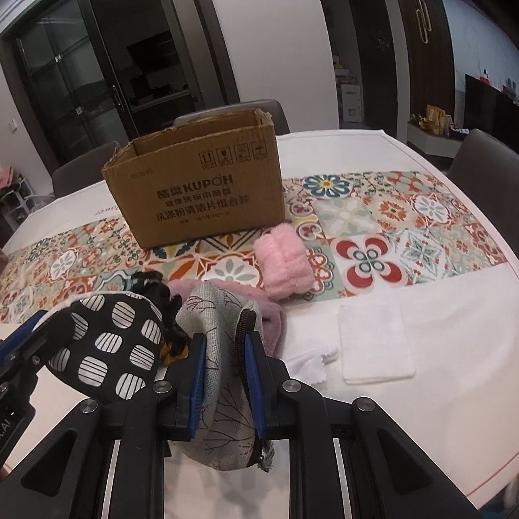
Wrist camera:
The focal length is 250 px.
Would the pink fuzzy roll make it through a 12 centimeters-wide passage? Yes.
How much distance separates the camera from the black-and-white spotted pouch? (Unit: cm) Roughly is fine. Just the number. 15
